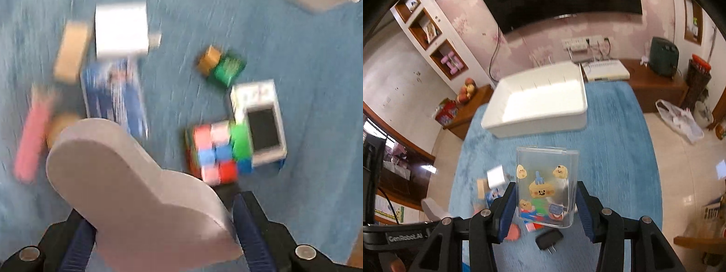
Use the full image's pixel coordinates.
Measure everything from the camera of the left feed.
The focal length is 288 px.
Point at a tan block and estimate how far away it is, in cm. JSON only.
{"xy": [71, 53], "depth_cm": 28.0}
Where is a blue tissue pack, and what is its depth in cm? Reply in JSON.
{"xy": [115, 92], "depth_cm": 28.8}
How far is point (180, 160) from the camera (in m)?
0.33
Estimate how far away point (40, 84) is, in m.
0.31
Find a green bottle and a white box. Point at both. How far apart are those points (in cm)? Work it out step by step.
Green bottle: at (222, 64), depth: about 29.9 cm
White box: at (120, 30), depth: about 29.3 cm
Gap across the image: about 11.6 cm
Depth gap = 29.9 - 29.3 = 0.6 cm
Total distance = sqrt(gap across the image^2 + depth gap^2) = sqrt(11.6^2 + 0.6^2) = 11.6 cm
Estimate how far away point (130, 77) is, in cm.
29.0
